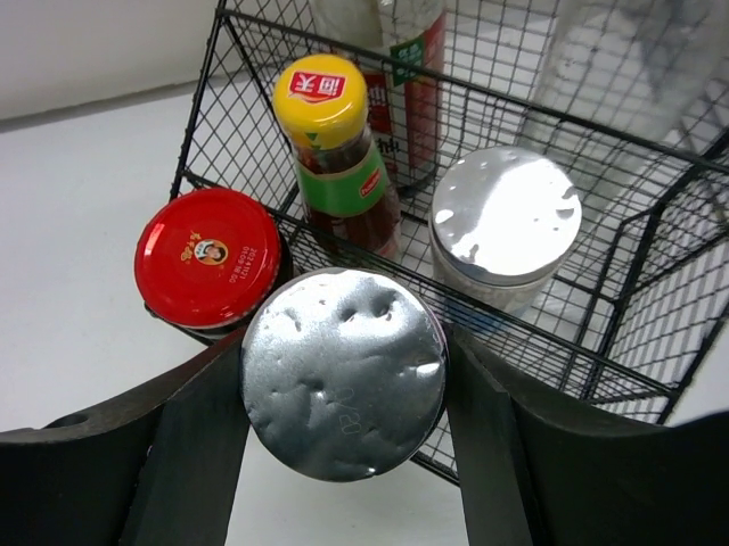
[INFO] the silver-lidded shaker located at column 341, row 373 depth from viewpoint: 5 inches
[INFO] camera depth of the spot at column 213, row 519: 4 inches
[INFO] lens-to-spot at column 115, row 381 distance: 14 inches
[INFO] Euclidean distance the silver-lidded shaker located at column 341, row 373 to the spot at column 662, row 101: 6 inches
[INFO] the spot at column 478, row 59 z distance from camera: 17 inches
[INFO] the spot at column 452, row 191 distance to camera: 7 inches
